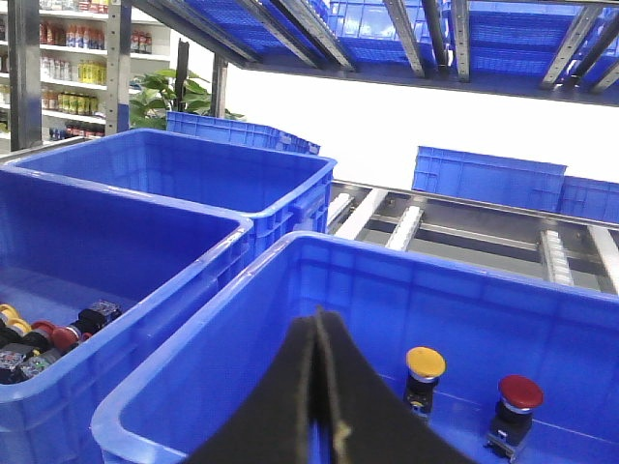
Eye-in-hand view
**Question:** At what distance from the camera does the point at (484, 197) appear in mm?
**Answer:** The camera is 1064 mm from the point at (484, 197).

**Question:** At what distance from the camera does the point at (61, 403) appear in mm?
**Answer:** The camera is 312 mm from the point at (61, 403).

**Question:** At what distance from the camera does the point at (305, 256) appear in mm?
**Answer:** The camera is 502 mm from the point at (305, 256).

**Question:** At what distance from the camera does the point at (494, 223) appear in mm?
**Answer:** The camera is 926 mm from the point at (494, 223).

